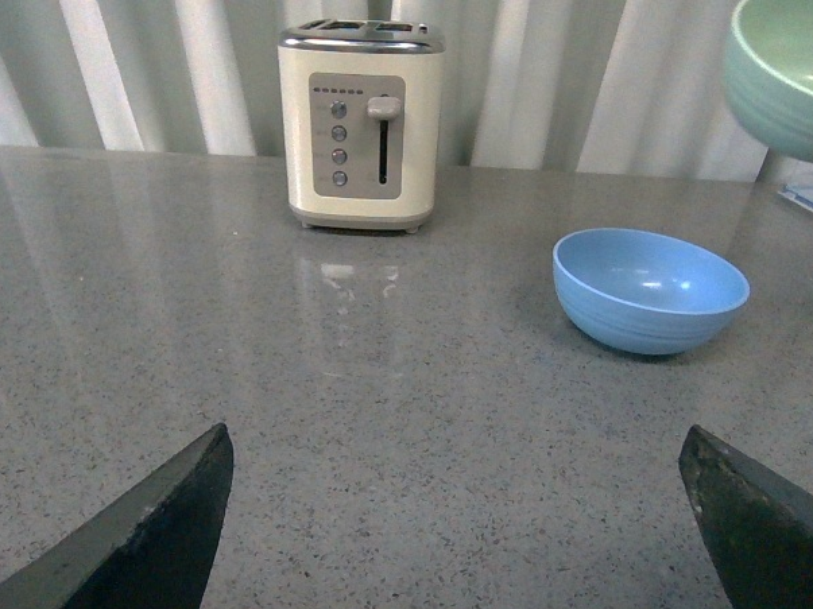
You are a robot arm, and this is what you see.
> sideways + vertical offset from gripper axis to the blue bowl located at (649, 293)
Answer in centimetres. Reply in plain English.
To line the gripper up with the blue bowl located at (649, 293) in its own frame, it should move 19.3 centimetres right and 12.1 centimetres down.
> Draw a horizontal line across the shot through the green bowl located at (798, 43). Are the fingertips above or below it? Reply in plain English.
In the shot, the fingertips are below the green bowl located at (798, 43).
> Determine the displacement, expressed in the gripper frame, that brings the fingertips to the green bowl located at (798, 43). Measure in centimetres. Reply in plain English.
That's 22.8 centimetres right, 5.9 centimetres up and 28.2 centimetres forward.
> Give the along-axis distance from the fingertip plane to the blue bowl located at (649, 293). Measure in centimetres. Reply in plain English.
Something like 31.4 centimetres.
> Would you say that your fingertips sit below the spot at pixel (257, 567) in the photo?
No.
